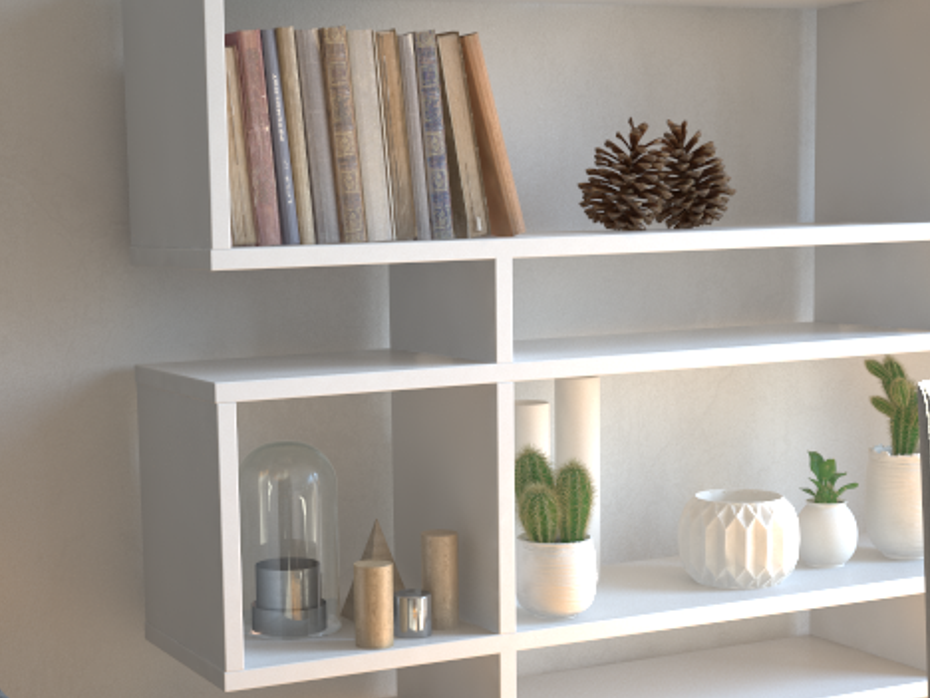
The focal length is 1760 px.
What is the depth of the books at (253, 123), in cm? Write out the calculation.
Endpoints: (242, 30), (274, 246)
Actual size ≈ 21.5 cm
Size in pixels = sqrt((274 - 242)^2 + (246 - 30)^2) = 218 px
Depth = focal length * actual size / size in pixels = 1760 * 21.5 / 218 = 173.6 cm
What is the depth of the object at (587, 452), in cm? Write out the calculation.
Endpoints: (592, 376), (592, 572)
Actual size ≈ 22.4 cm
Size in pixels = 572 - 376 = 196 px
Depth = focal length * actual size / size in pixels = 1760 * 22.4 / 196 = 201.1 cm
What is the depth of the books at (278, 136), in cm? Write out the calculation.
Endpoints: (268, 28), (290, 244)
Actual size ≈ 21.4 cm
Size in pixels = sqrt((290 - 268)^2 + (244 - 28)^2) = 217 px
Depth = focal length * actual size / size in pixels = 1760 * 21.4 / 217 = 173.6 cm
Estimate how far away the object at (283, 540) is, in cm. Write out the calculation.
Endpoints: (287, 443), (291, 637)
Actual size ≈ 20.2 cm
Size in pixels = sqrt((291 - 287)^2 + (637 - 443)^2) = 194 px
Depth = focal length * actual size / size in pixels = 1760 * 20.2 / 194 = 183.3 cm
